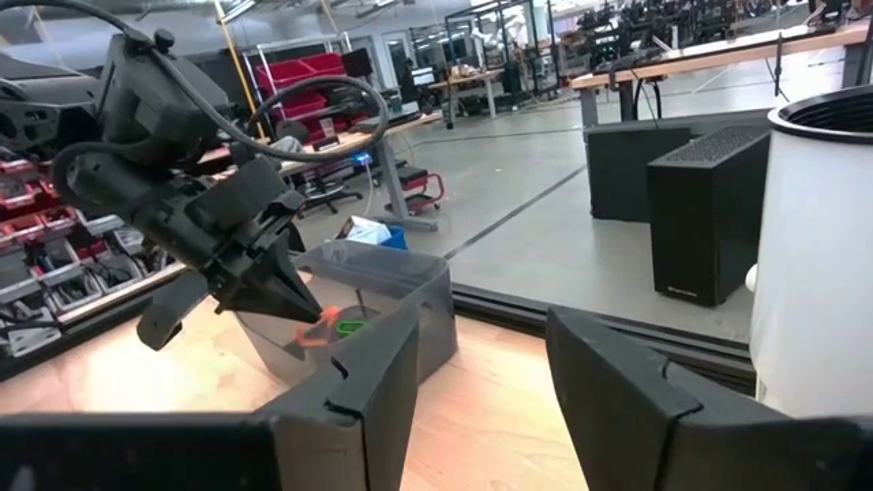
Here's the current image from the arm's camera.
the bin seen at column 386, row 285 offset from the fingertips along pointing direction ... 320 mm.
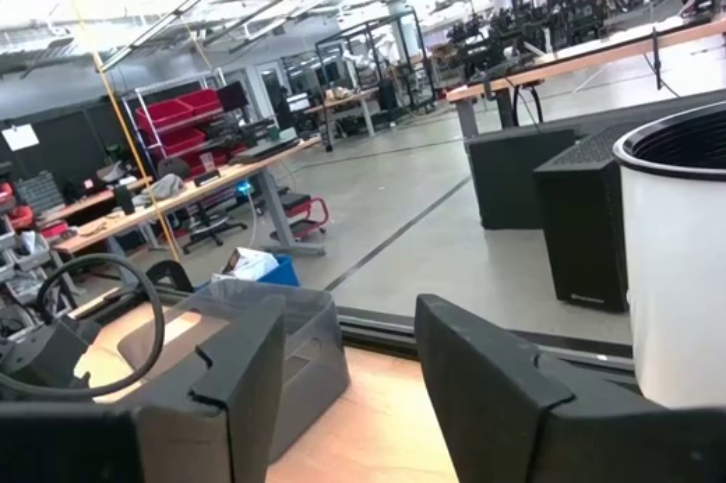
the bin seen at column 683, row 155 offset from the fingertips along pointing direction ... 75 mm.
